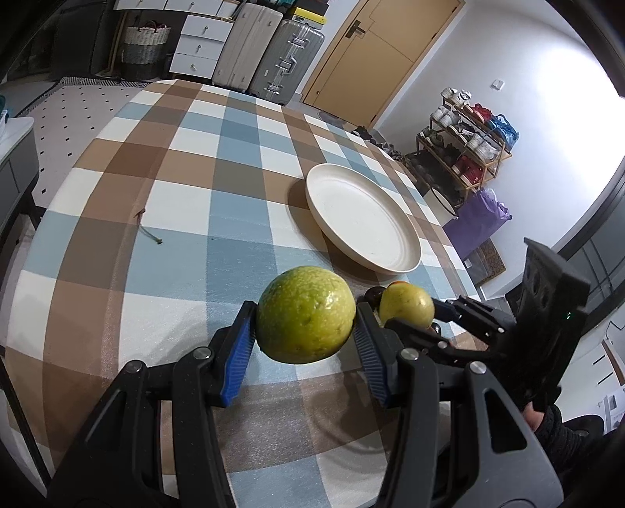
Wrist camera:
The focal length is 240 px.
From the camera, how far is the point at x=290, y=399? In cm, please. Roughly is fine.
Somewhere near 15 cm.
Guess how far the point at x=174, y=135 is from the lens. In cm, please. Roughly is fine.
That's 26 cm.
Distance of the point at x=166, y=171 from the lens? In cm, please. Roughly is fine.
The point at x=166, y=171 sits about 22 cm away.
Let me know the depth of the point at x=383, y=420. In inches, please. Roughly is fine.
Close to 6 in.
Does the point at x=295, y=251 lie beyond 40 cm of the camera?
No
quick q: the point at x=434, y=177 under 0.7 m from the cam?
No
